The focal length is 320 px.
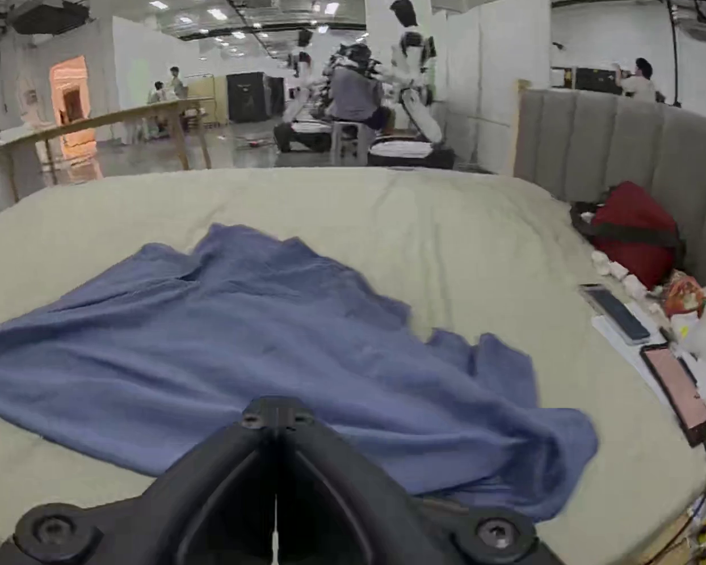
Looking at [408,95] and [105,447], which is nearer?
[105,447]

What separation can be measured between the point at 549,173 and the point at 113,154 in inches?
255.01

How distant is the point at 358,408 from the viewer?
246 millimetres

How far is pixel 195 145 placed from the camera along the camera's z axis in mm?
4672

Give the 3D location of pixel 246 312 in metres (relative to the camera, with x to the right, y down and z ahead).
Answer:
(-0.112, 0.033, 0.327)

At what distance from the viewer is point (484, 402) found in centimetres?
25.4

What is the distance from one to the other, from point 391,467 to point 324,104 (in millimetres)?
4119

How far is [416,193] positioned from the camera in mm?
815

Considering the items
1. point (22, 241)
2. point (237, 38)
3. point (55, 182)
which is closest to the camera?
point (22, 241)

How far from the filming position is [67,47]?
11.814ft

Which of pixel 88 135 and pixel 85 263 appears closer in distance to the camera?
pixel 85 263

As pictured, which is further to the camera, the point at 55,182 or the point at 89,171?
the point at 89,171

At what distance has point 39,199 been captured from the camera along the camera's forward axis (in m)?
0.77

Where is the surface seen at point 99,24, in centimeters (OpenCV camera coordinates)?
(-475.2, -528.6, 357.7)

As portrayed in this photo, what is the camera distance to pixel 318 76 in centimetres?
315.8

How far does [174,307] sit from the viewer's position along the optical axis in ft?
1.05

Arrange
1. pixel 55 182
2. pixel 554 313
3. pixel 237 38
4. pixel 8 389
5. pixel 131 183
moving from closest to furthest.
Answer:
pixel 8 389 → pixel 554 313 → pixel 131 183 → pixel 55 182 → pixel 237 38

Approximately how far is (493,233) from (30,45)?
8.93m

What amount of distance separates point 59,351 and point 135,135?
7169 mm

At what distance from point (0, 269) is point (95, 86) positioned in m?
7.22

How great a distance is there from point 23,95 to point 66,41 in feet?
5.03

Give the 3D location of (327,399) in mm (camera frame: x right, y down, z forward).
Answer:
(-18, 94, 250)

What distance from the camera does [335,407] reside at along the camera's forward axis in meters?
0.24
